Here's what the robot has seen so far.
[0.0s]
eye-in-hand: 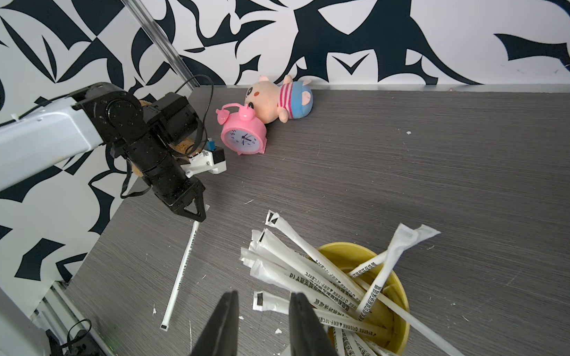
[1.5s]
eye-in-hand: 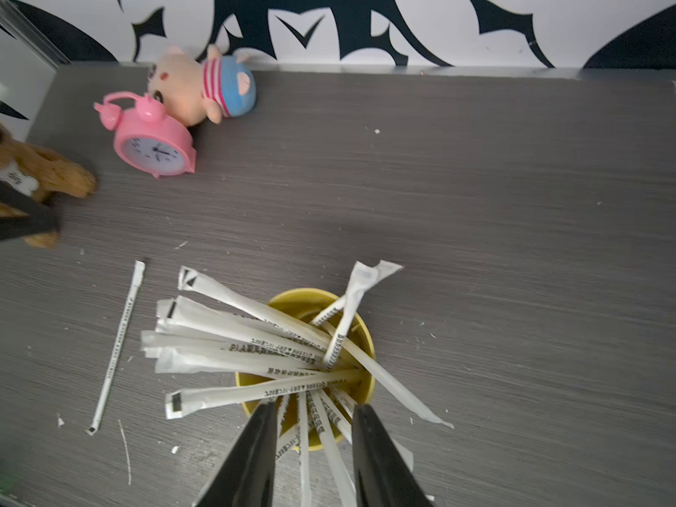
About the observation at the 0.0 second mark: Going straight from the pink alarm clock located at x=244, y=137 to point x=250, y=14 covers 11.2 inches.
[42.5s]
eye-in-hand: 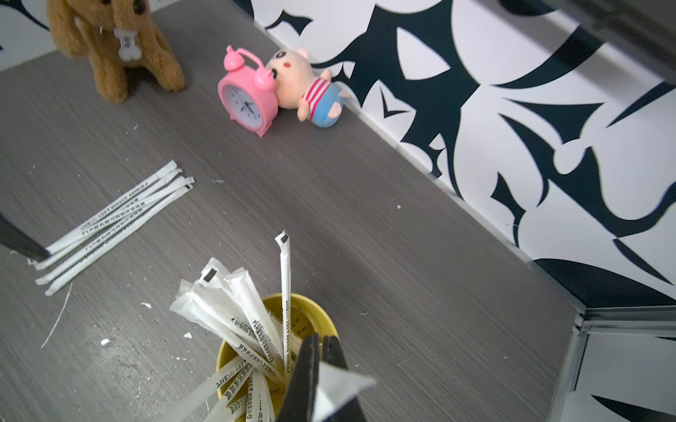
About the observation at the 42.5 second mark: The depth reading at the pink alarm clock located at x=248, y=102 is 16.8 inches.
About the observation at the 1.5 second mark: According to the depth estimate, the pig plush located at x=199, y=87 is 16.6 inches from the camera.
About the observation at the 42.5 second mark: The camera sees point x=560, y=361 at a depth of 16.7 inches.
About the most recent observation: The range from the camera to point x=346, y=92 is 22.4 inches.
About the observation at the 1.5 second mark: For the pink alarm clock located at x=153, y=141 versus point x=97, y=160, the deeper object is point x=97, y=160.
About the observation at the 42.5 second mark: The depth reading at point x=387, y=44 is 17.5 inches.
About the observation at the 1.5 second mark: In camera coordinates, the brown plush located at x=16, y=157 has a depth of 15.2 inches.
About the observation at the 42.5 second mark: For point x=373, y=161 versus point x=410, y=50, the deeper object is point x=373, y=161.
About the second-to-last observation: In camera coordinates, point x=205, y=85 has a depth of 16.6 inches.
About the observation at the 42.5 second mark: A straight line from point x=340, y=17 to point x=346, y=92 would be 5.3 inches long.
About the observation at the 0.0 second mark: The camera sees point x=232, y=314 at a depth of 3.2 inches.
